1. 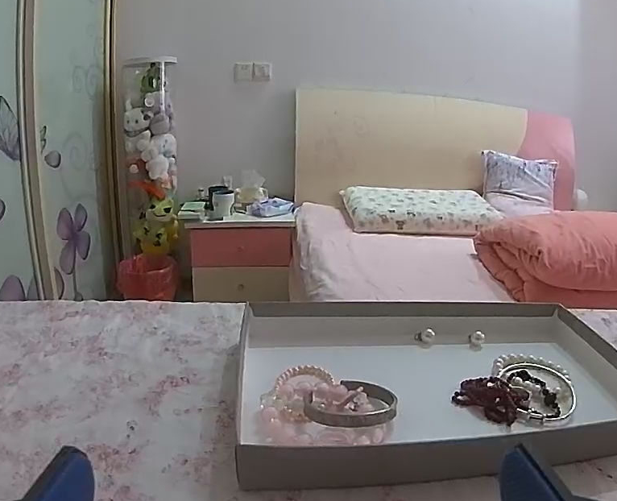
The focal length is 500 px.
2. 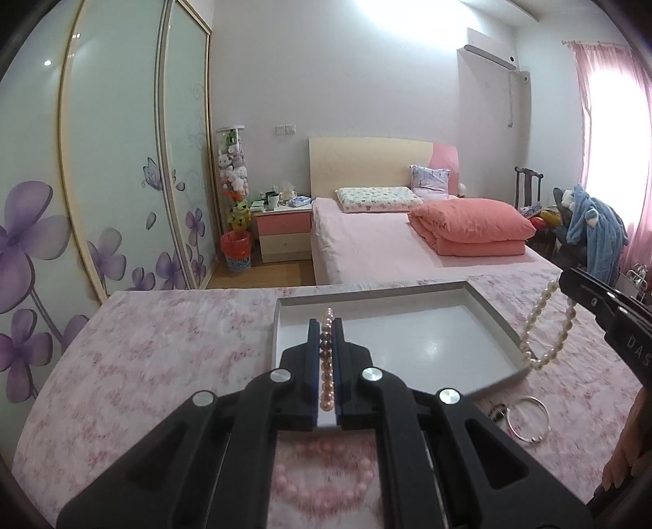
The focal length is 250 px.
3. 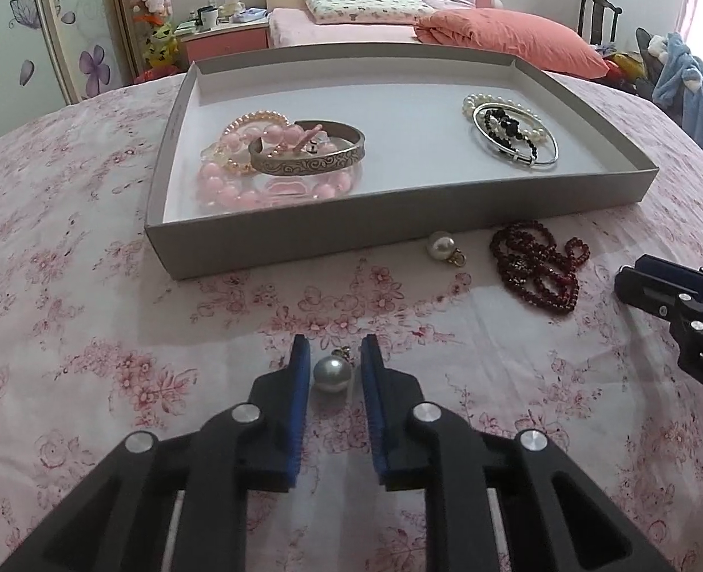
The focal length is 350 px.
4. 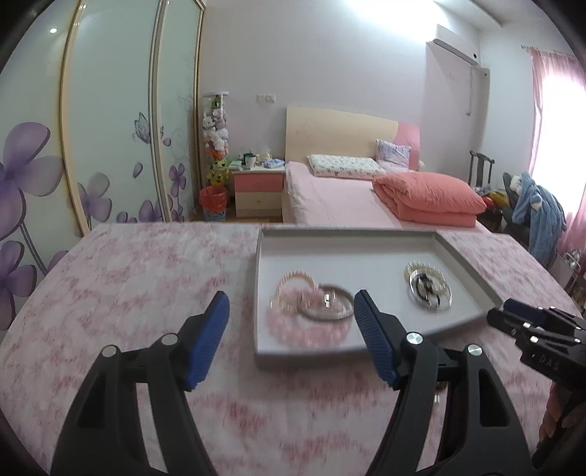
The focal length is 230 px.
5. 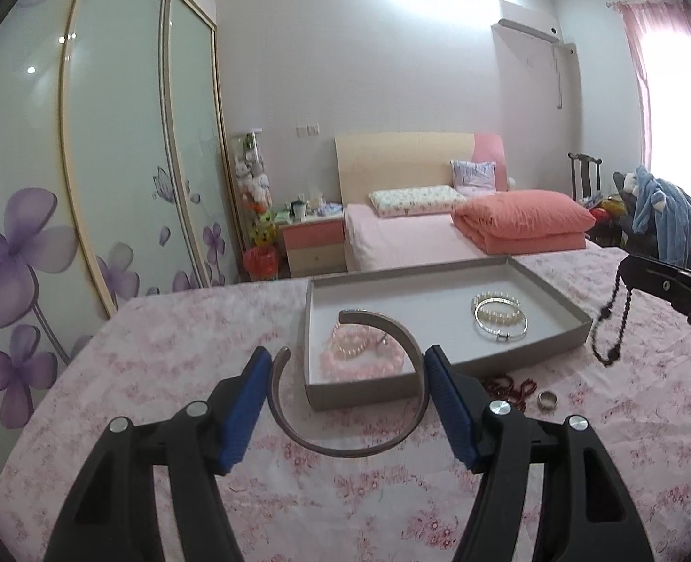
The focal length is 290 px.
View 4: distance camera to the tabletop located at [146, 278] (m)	0.26
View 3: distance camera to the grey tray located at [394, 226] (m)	0.15
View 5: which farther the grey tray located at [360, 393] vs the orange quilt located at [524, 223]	orange quilt
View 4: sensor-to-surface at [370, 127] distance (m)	1.96
